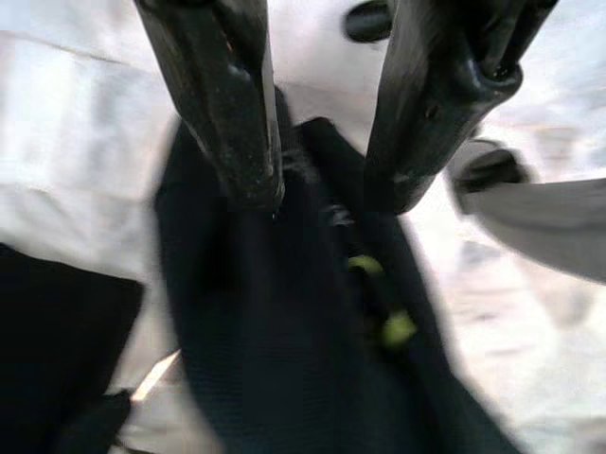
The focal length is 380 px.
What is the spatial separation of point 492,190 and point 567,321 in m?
0.809

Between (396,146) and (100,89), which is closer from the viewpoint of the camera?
(396,146)

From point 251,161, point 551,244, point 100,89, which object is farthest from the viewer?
point 100,89

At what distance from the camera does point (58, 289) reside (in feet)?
2.665

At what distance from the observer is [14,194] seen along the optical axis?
861mm

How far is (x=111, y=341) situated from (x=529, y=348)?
1.019 metres

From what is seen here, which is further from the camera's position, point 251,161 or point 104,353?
point 104,353

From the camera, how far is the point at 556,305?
912 millimetres

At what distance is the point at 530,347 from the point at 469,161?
806 millimetres

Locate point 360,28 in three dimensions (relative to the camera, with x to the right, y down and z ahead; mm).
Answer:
(103, -370, 678)

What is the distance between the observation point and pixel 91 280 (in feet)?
2.786

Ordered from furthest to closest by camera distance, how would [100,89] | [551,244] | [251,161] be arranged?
[100,89] → [551,244] → [251,161]

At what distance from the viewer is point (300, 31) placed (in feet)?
2.323

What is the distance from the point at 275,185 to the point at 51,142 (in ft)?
3.039

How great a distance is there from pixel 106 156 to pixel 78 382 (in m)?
0.499

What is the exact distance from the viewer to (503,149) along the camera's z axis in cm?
36.1

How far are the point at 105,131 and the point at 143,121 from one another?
3.50 inches

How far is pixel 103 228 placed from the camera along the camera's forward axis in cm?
90.6

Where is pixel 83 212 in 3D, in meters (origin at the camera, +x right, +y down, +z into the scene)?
(-0.523, -0.048, 0.887)

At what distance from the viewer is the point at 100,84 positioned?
0.758 m

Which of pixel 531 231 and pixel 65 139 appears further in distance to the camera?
pixel 65 139

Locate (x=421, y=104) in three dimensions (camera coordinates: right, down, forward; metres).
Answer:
(0.020, -0.021, 0.063)

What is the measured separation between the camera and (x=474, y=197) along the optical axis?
1.177ft
